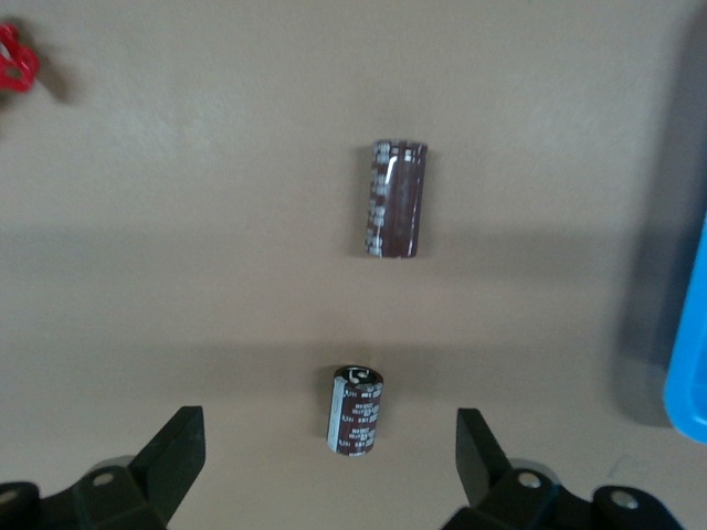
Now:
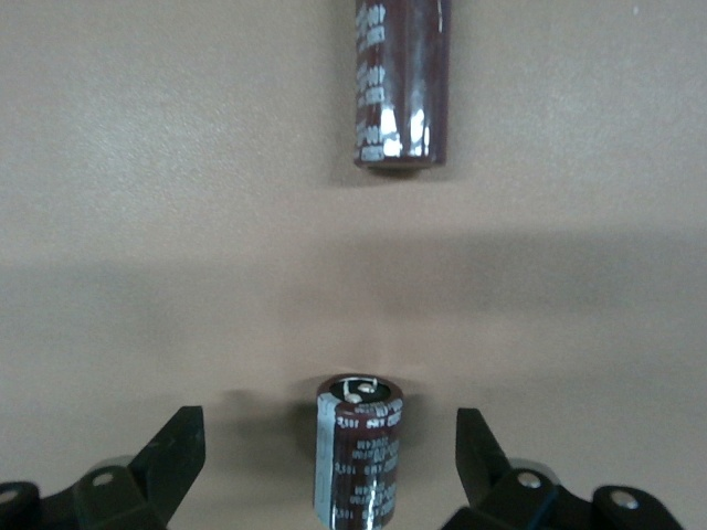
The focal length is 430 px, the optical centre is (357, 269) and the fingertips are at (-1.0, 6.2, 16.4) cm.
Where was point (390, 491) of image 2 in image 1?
[372, 433]
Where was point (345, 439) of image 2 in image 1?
[348, 403]
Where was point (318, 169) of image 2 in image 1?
[342, 246]
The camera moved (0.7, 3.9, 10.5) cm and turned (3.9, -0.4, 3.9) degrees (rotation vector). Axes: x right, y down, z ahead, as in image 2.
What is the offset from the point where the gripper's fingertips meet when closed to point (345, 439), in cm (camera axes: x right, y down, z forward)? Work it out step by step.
In image 1: (348, 403)
Lens distortion: small, but there's too little parallax to triangulate reliably
Depth ≈ 13.6 cm
Right of the camera = (x − centre x) × depth ÷ focal length = (345 − 357) × 13.6 ÷ 430 = -0.4 cm
Down from the camera = (y − centre y) × depth ÷ focal length = (439 − 269) × 13.6 ÷ 430 = 5.4 cm
From the fingertips = (right, down, depth) − fingertips = (-0.4, 5.4, 13.6) − (-1.0, 6.2, 16.4) = (0.6, -0.8, -2.8) cm
Between the fingers? maybe
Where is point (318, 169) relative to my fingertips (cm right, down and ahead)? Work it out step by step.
In image 1: (342, 246)
Lens distortion: small
Without the rotation = (342, 246) rotated by (-3.9, 0.4, -3.9) degrees = (344, 276)
Shift in y = 276 − 169 = 107 px
Pixels from centre = 276 − 269 = 7 px
Depth = (focal length × move down − pixels from centre × move ahead) ÷ shift = (430 × 3.9 − 7 × 10.5) ÷ 107 = (1677 − 73.5) ÷ 107 = 1603.5 ÷ 107 = 15.0 cm
Right of the camera = (x − centre x) × depth ÷ focal length = (318 − 357) × 15.0 ÷ 430 = -1.4 cm
Down from the camera = (y − centre y) × depth ÷ focal length = (169 − 269) × 15.0 ÷ 430 = -3.5 cm
From the fingertips = (right, down, depth) − fingertips = (-1.4, -3.5, 15.0) − (-1.0, 6.2, 16.4) = (-0.4, -9.7, -1.4) cm
Between the fingers? no
